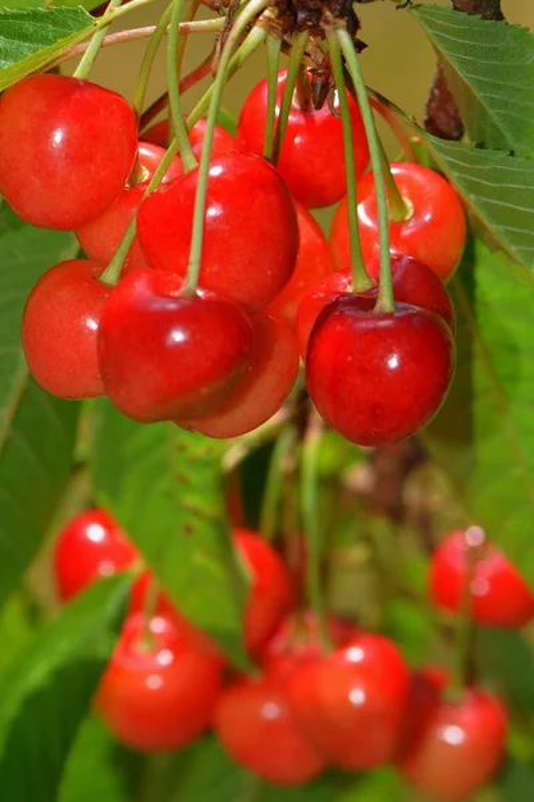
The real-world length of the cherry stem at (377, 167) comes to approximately 38 mm.
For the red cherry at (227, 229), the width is 21 mm.
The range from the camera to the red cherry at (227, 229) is 231 mm.
